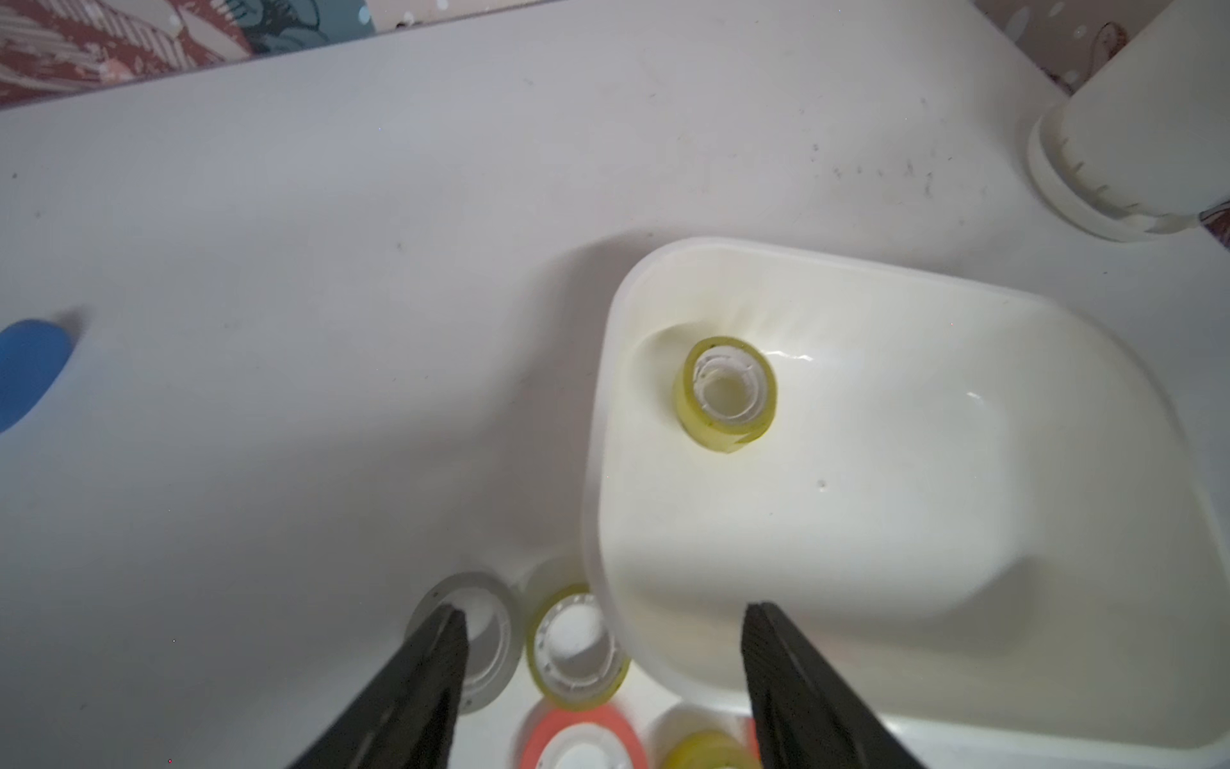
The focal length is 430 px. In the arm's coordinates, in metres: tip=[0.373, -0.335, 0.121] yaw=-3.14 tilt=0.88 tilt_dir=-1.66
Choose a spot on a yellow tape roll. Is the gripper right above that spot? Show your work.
Yellow tape roll: at (724, 382)
Spot straight below the gripper: (592, 607)
Offset right in the image ≈ 0.064 m
Offset up in the image ≈ 0.087 m
Image right, in the arm's axes = (cos(yaw), sin(yaw)) = (cos(-3.14), sin(-3.14)) = (-1.000, -0.002)
Image up, in the arm's axes = (-sin(yaw), cos(yaw)) = (0.002, -1.000)
Move = offset right × image right + offset up × image up = 0.064 × (-1.000, -0.002) + 0.087 × (0.002, -1.000) = (-0.064, -0.087) m
New position = tip + move = (0.373, -0.335) + (-0.064, -0.087) = (0.309, -0.422) m
Distance to move = √((-0.064)² + (-0.087)²) = 0.108 m
Lined up (within 0.02 m)? 0.108 ≥ 0.02, so no
